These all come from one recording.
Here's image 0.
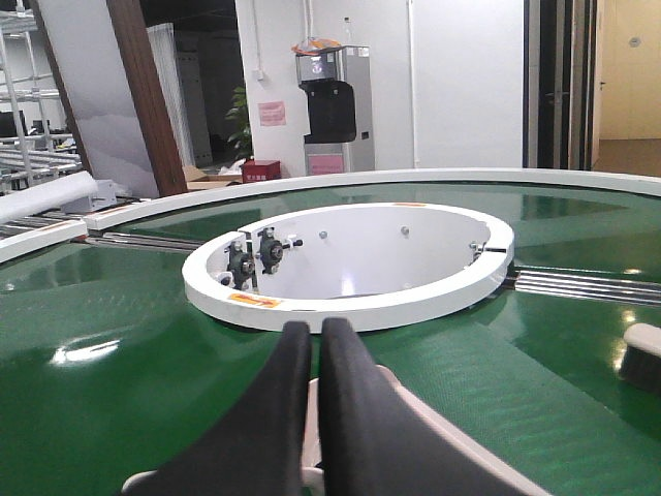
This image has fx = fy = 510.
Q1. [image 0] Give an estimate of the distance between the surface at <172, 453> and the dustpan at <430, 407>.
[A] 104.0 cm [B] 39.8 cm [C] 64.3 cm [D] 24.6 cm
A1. D

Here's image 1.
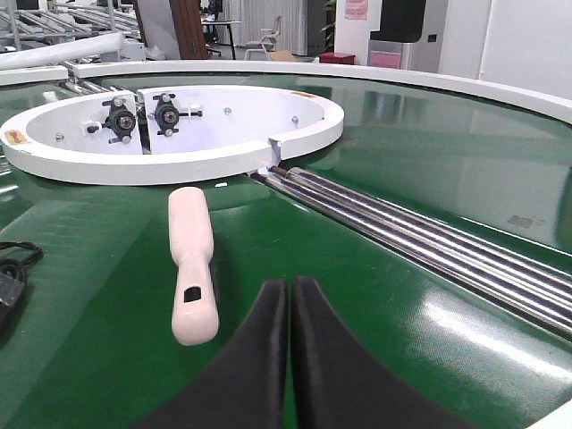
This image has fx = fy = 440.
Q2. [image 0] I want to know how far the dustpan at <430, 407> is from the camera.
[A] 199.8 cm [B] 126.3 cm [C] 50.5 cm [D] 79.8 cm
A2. C

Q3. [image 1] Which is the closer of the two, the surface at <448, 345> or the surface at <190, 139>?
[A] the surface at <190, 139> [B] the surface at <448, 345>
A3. B

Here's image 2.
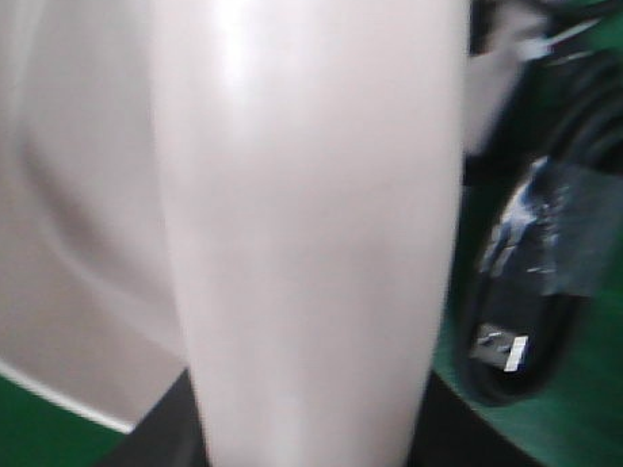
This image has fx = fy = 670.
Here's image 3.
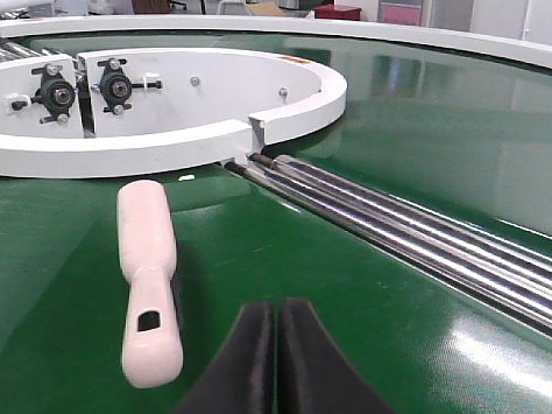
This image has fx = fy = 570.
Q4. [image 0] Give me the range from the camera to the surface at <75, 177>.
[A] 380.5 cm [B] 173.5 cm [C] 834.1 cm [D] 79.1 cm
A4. B

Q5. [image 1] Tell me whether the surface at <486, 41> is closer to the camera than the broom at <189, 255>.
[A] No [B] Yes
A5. A

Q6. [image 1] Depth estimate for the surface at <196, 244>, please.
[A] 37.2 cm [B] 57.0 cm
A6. A

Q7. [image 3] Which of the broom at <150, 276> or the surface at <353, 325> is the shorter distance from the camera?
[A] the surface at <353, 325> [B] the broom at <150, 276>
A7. B

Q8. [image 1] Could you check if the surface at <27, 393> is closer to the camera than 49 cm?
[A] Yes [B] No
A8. A

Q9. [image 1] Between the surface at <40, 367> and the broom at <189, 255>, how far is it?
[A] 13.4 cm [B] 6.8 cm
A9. A

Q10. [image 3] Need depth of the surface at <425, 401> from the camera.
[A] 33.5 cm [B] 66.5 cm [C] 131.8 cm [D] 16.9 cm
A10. A

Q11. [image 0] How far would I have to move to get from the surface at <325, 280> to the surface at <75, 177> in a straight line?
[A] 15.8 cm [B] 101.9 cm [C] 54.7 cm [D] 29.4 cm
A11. B

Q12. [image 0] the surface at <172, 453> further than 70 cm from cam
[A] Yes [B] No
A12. B

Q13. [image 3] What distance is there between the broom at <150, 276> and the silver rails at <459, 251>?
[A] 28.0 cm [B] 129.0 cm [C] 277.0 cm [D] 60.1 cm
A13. A

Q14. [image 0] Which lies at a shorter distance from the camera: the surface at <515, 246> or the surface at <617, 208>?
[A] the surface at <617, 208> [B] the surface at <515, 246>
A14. B

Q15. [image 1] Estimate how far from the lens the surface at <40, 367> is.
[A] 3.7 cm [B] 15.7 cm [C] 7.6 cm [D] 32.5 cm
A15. D

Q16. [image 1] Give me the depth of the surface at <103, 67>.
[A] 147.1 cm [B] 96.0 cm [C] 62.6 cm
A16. A

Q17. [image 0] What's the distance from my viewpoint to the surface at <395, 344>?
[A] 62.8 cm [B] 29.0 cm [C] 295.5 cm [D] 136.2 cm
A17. A

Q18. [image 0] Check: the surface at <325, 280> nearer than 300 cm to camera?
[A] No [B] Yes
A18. B

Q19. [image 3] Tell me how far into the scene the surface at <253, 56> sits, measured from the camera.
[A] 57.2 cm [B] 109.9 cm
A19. B

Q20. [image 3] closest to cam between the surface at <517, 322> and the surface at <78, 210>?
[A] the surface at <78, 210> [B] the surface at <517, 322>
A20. B

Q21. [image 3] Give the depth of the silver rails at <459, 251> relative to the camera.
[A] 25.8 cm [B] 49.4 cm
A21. B

